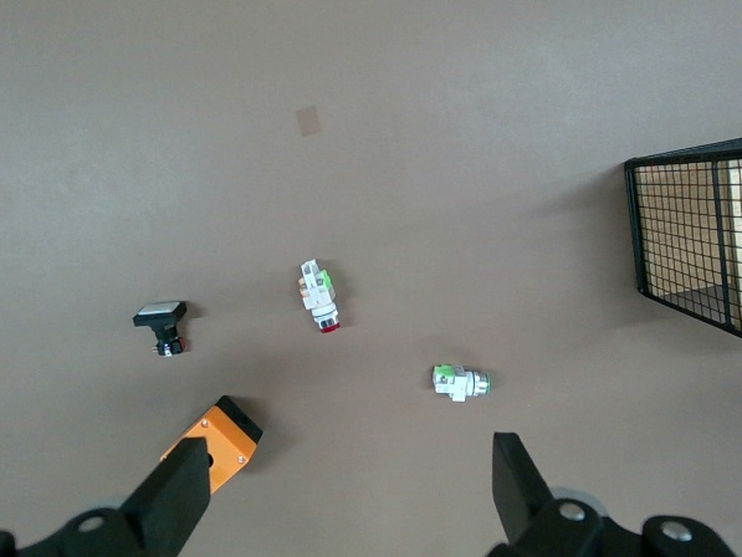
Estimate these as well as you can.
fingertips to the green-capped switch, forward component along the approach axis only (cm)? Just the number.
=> 37.6
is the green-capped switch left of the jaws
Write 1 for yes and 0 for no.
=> 0
